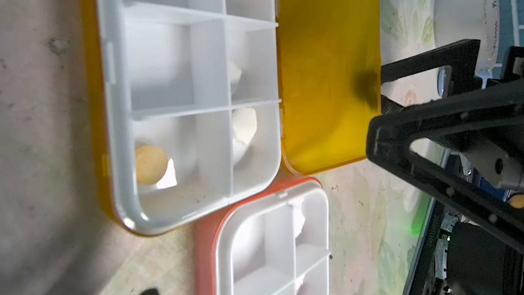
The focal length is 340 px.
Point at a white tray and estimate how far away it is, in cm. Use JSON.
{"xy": [171, 38], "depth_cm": 10.5}
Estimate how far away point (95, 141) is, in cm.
9.6
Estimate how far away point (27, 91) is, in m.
0.084
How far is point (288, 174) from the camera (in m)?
0.153
